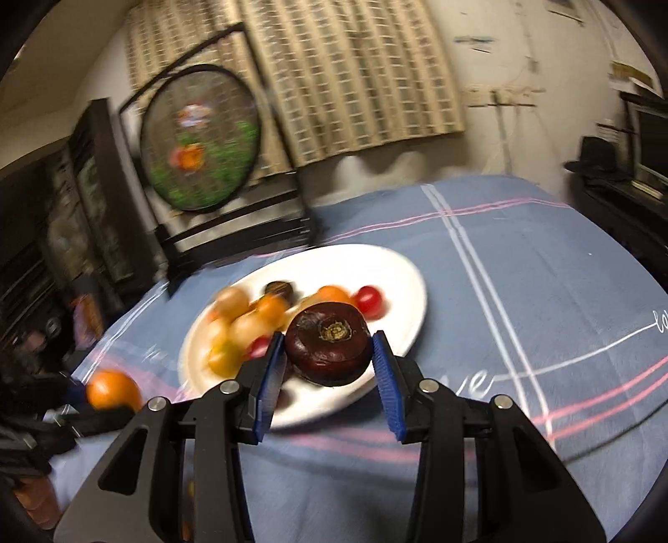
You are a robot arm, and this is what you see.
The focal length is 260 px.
1. closest to cam between pixel (121, 313) and the white plate seen at (411, 287)?
the white plate seen at (411, 287)
2. Guess how far pixel (132, 300) is from the lens. [inches]
Its depth is about 55.5 in.
3. How far into the scene is pixel (503, 186), counting from the camera? [inches]
Somewhere near 15.1 in.
4. Of pixel (228, 340) and pixel (255, 367), is the latter farther from the camera? Return a boolean.
false
